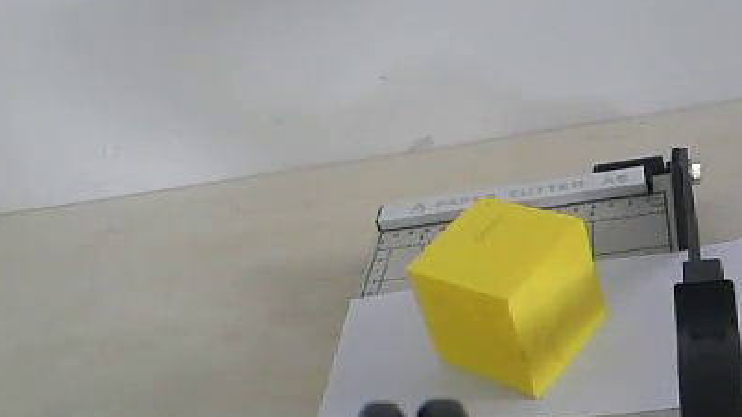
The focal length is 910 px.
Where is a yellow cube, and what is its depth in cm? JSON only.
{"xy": [506, 285], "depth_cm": 38.5}
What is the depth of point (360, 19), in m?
0.652
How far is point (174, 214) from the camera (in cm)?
75.7
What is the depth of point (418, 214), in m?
0.551
